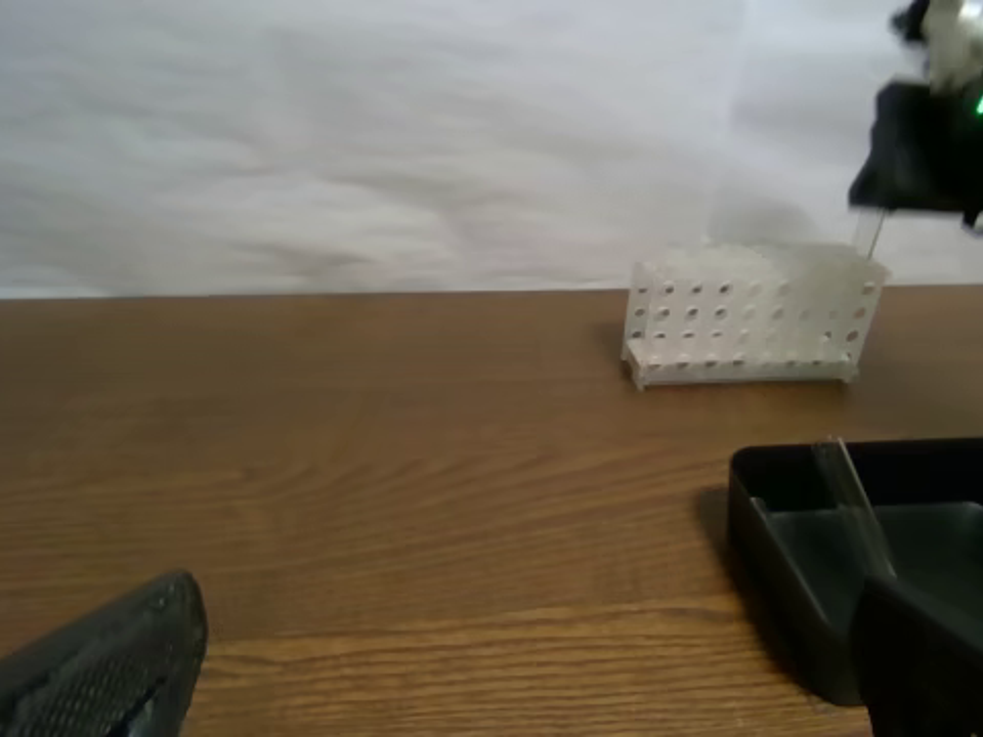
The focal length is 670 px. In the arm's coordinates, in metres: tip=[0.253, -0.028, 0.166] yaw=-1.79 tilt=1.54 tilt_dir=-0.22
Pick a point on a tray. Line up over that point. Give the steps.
Tray: pixel (781, 553)
Spot straight below the gripper: below the image
Offset right in the image ≈ 0.115 m
Offset up in the image ≈ 0.166 m
Image right, in the arm's axes = (cos(yaw), sin(yaw)) = (cos(-1.79), sin(-1.79)) = (-0.217, -0.976)
Image up, in the arm's axes = (-sin(yaw), cos(yaw)) = (0.976, -0.217)
Move = offset right × image right + offset up × image up = 0.115 × (-0.217, -0.976) + 0.166 × (0.976, -0.217) = (0.137, -0.148) m
Target = tip + move = (0.253, -0.028) + (0.137, -0.148) = (0.390, -0.176) m
Distance to move = √(0.137² + (-0.148)²) = 0.202 m
Already lined up (within 0.02 m)? 0.202 ≥ 0.02, so no
